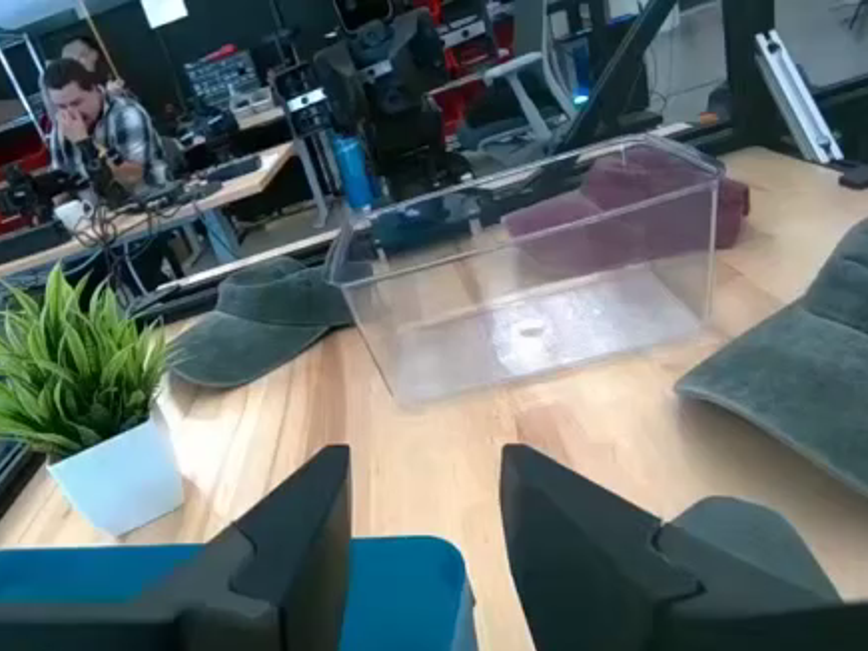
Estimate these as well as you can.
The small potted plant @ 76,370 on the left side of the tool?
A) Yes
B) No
A) Yes
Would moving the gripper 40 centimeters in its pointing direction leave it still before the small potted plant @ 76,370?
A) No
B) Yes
A) No
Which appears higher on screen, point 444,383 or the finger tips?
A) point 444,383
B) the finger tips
A) point 444,383
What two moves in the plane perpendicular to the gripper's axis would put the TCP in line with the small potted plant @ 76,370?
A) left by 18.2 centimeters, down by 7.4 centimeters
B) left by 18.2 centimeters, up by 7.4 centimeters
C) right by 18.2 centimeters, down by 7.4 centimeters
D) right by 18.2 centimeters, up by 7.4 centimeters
A) left by 18.2 centimeters, down by 7.4 centimeters
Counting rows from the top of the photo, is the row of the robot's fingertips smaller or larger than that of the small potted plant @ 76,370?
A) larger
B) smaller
A) larger
